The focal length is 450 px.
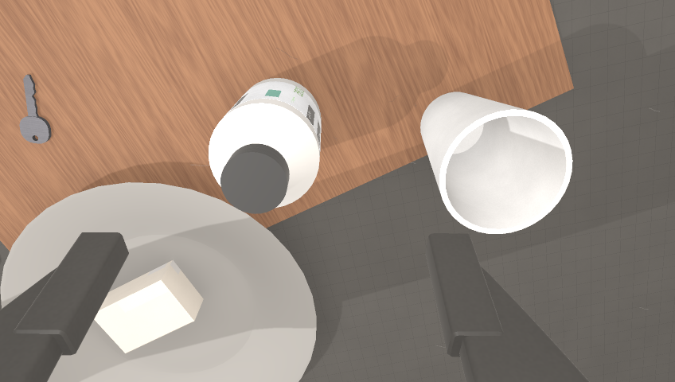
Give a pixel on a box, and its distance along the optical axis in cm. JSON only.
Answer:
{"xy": [149, 307], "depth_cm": 33.2}

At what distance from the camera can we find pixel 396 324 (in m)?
0.387

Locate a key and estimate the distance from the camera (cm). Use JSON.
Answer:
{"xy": [33, 118], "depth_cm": 30.6}

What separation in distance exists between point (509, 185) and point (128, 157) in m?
0.256

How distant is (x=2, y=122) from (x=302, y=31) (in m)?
0.215

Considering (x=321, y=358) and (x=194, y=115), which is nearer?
(x=194, y=115)

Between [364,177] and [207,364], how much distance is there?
0.215m

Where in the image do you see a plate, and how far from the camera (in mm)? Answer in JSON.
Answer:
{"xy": [217, 259], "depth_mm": 351}

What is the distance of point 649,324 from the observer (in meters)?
0.393

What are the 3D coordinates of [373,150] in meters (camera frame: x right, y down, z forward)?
(0.026, -0.029, 0.324)

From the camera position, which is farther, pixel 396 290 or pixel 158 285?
pixel 396 290

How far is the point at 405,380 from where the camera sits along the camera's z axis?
411 millimetres

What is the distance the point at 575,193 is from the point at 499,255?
0.074m

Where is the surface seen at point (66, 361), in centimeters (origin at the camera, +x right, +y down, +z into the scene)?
(-22.2, 14.0, 37.1)

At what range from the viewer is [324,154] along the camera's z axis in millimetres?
324

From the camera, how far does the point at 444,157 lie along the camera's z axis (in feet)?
0.725

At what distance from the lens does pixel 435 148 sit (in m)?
0.245

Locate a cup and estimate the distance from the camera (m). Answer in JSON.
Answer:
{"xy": [495, 161], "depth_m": 0.289}

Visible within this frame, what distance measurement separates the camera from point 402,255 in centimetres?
36.1

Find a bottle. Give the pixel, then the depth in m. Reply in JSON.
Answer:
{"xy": [267, 146], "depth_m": 0.209}

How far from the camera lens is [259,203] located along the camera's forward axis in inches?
8.18
